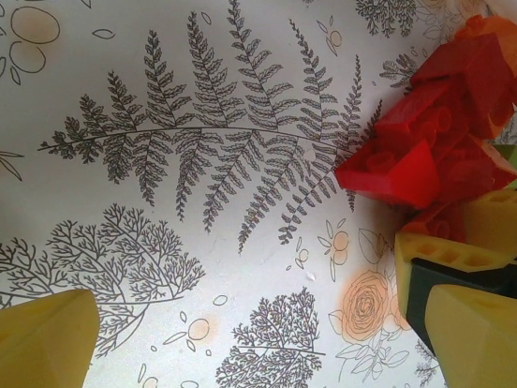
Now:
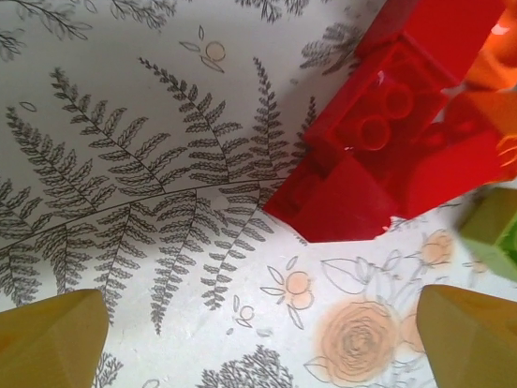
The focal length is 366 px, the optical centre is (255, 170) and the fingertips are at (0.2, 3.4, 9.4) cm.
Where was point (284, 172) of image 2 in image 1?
[353, 148]
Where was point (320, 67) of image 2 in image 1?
[390, 80]
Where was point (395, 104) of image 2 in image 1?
[442, 120]
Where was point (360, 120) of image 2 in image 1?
[423, 122]
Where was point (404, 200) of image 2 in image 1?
[444, 186]
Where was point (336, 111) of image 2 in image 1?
[405, 113]
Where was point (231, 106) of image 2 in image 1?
[335, 83]
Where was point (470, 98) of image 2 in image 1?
[471, 138]
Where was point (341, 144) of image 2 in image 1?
[412, 135]
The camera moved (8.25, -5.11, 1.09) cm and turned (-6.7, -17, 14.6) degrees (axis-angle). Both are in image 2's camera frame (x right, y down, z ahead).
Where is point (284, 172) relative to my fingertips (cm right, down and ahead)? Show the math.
Match in image 1: (353, 148)
Lens distortion: small
With the camera's turn undone = (353, 148) rotated by (6.7, 17, -14.6) degrees = (469, 55)
Disparity in x = 469 - 284 = 185 px
Pixels from centre = 469 - 255 = 214 px
Depth = (focal length * move right - pixels from centre * move ahead) / disparity = (366 * 8.25 - 214 * 1.09) / 185 = (3019.5 - 233.26) / 185 = 2786.24 / 185 = 15.1 cm
Right of the camera = (x - centre x) * depth / focal length = (284 - 255) * 15.1 / 366 = 1.2 cm
Down from the camera = (y - centre y) * depth / focal length = (172 - 170) * 15.1 / 366 = 0.1 cm
Offset = (right, down, depth) - fingertips = (1.2, 0.1, 15.1) - (0.2, 3.4, 9.4) = (1.0, -3.3, 5.7) cm
Between the fingers? no
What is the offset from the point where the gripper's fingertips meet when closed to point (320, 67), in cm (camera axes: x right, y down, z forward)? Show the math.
Match in image 1: (390, 80)
Lens distortion: small
With the camera's turn undone = (390, 80) rotated by (6.7, 17, -14.6) degrees = (501, -41)
Disparity in x = 501 - 320 = 181 px
Pixels from centre = 501 - 255 = 246 px
Depth = (focal length * move right - pixels from centre * move ahead) / disparity = (366 * 8.25 - 246 * 1.09) / 181 = (3019.5 - 268.14) / 181 = 2751.36 / 181 = 15.2 cm
Right of the camera = (x - centre x) * depth / focal length = (320 - 255) * 15.2 / 366 = 2.7 cm
Down from the camera = (y - centre y) * depth / focal length = (67 - 170) * 15.2 / 366 = -4.3 cm
Offset = (right, down, depth) - fingertips = (2.7, -4.3, 15.2) - (0.2, 3.4, 9.4) = (2.5, -7.7, 5.8) cm
Between the fingers? no
